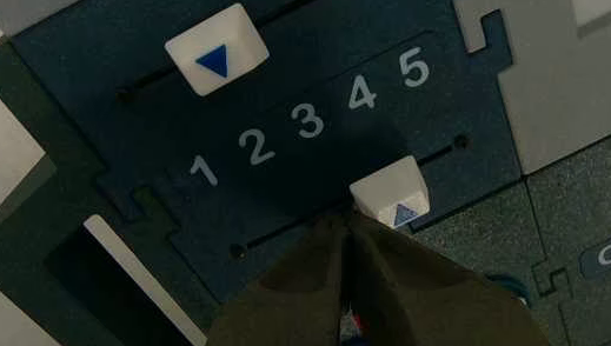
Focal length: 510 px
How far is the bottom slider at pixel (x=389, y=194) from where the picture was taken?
about 13.5 centimeters
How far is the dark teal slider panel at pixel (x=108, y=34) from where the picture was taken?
about 11.0 centimeters
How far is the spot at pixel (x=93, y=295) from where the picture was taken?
about 15.4 centimeters
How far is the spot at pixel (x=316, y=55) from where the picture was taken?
about 12.1 centimeters
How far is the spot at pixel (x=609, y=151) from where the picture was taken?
about 15.2 centimeters
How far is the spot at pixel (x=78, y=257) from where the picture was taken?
about 15.5 centimeters
